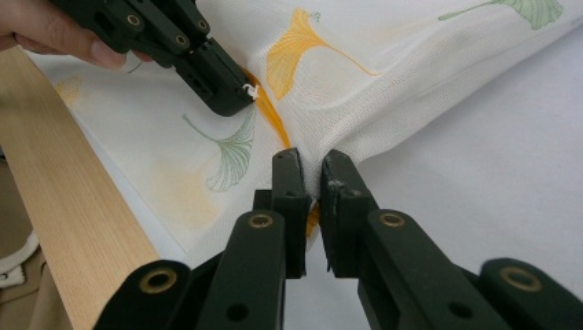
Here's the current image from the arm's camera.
<question>i need the depth for pixel x=457, y=217</question>
<answer>Judging by eye, pixel x=457, y=217 is 5.6 in from the camera.</answer>
<question>Compute the depth of pixel x=289, y=127 in camera coordinates.</question>
<answer>Pixel x=289, y=127 has a depth from the camera of 5.1 in.</answer>
<question>Which sits in front relative to the camera, pixel x=312, y=263 or pixel x=399, y=90?</question>
<answer>Between pixel x=312, y=263 and pixel x=399, y=90, the one more in the foreground is pixel x=399, y=90.</answer>
<question>Find the distance between pixel x=370, y=205 and the camera.</question>
<answer>Relative to the camera, pixel x=370, y=205 sits at a depth of 3.0 in.</answer>
<question>How far away does pixel x=226, y=233 sit from the point where this was shot?</question>
<answer>The distance between the lens and pixel x=226, y=233 is 6.5 in.</answer>
<question>Straight-line distance, pixel x=457, y=217 to pixel x=399, y=90?</question>
<answer>The estimated distance from pixel x=399, y=90 to pixel x=457, y=217 is 2.7 in.</answer>
<question>Report the point-to-point distance between pixel x=226, y=233 and pixel x=312, y=263.</question>
<answer>The estimated distance from pixel x=312, y=263 to pixel x=226, y=233 is 2.0 in.</answer>
